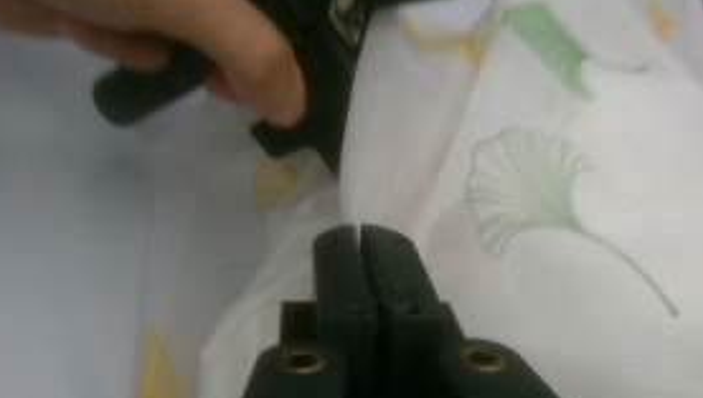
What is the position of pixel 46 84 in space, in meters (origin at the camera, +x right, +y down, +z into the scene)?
(-0.140, -0.053, 0.245)

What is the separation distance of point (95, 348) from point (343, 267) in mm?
149

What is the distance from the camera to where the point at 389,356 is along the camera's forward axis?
7.9 cm

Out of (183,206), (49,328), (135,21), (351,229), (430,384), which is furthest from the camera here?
(183,206)

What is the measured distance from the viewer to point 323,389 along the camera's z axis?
65 mm

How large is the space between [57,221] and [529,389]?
0.680ft

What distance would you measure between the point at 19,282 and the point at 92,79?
105 mm

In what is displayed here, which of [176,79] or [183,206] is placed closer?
[176,79]

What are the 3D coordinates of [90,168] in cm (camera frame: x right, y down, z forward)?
(-11.5, -1.3, 23.3)

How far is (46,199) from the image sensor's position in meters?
0.22

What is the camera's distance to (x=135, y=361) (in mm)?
203

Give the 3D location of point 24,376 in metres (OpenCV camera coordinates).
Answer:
(-0.118, 0.064, 0.185)

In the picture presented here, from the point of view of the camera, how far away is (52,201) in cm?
22.0

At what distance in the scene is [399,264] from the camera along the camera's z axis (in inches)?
3.75

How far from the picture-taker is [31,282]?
7.94 inches

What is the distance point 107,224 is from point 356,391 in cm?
17.9

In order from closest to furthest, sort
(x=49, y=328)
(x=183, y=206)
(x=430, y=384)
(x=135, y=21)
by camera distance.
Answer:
(x=430, y=384) → (x=135, y=21) → (x=49, y=328) → (x=183, y=206)

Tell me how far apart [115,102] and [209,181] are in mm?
58

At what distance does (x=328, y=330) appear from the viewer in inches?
3.12

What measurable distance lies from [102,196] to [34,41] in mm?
89

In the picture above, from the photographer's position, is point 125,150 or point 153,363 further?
point 125,150

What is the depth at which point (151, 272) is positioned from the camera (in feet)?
0.73
